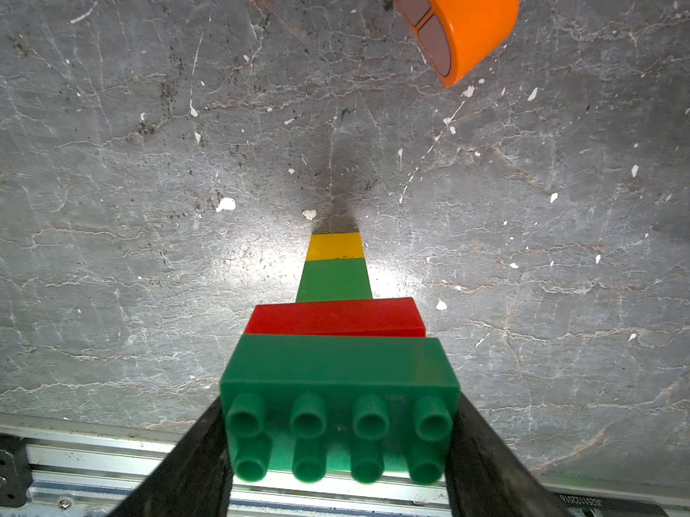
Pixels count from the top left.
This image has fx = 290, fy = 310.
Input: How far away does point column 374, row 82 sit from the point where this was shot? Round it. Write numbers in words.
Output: Sixteen centimetres.
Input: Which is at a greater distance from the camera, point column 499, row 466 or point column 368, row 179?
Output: Point column 368, row 179.
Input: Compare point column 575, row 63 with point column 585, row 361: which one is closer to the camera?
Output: Point column 575, row 63.
